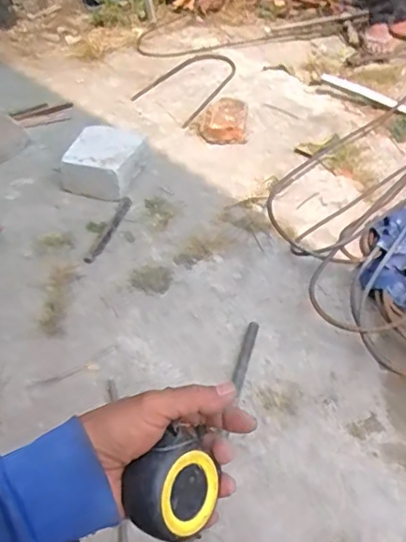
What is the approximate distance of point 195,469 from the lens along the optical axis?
0.37 m

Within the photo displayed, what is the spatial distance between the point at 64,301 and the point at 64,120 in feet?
2.02

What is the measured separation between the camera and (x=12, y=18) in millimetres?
1865

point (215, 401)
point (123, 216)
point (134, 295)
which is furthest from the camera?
point (123, 216)

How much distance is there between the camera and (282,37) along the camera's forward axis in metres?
1.92

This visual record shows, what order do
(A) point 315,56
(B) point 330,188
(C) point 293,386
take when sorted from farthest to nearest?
(A) point 315,56 > (B) point 330,188 > (C) point 293,386

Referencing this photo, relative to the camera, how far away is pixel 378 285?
1079mm

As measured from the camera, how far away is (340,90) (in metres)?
1.68

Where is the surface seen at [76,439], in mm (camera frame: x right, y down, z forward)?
(-83, 111, 343)

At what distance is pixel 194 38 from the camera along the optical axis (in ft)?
6.14

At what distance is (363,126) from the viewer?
152.5 centimetres

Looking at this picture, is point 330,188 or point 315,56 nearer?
point 330,188

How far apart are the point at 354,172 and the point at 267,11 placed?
2.986 feet

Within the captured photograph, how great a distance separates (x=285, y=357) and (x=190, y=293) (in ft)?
0.76

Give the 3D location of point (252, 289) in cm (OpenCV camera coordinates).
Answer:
(10.3, 3.9, 112.8)

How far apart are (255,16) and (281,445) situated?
1652 mm

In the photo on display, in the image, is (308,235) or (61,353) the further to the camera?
(308,235)

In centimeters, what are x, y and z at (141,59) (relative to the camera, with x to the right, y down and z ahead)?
(-20.4, -69.1, 175.5)

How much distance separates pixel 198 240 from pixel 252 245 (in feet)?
0.41

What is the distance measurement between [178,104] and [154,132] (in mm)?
207

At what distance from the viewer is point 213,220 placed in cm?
125.0

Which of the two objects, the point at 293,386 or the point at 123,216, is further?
the point at 123,216

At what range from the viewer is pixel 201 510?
1.208 feet
